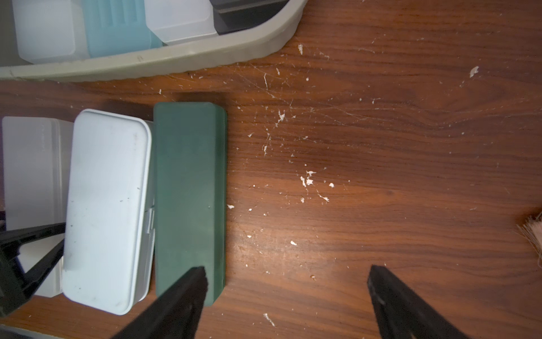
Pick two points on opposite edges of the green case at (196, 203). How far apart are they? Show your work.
Physical size ≈ 7.4 cm
Opposite edges: (155, 203), (225, 204)
Size in the image = sqrt((225 - 155)^2 + (204 - 203)^2) = 70 px
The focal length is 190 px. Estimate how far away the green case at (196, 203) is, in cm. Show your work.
Distance from the camera = focal length * physical size / size in the image = 190 * 7.4 / 70 = 20.1 cm
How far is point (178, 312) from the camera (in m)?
0.073
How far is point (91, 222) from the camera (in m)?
0.206
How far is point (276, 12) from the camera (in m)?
0.163
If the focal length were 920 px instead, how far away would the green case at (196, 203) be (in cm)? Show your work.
Distance from the camera = focal length * physical size / size in the image = 920 * 7.4 / 70 = 97.3 cm
